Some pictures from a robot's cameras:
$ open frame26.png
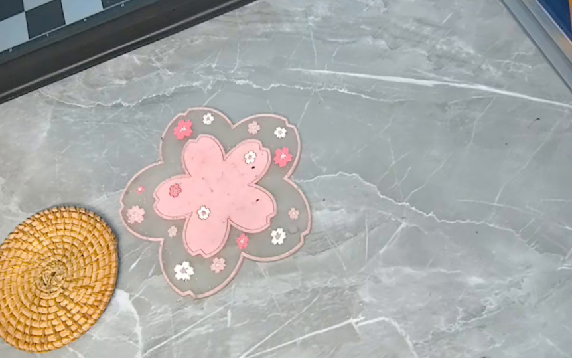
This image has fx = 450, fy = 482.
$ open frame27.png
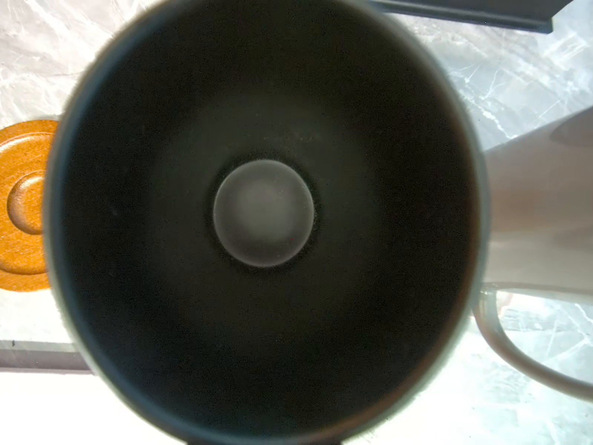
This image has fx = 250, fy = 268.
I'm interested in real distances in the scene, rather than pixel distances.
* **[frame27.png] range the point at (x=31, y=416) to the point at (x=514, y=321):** 14 inches
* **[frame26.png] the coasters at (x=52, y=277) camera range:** 13 inches
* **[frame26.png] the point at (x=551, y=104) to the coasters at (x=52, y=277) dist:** 16 inches
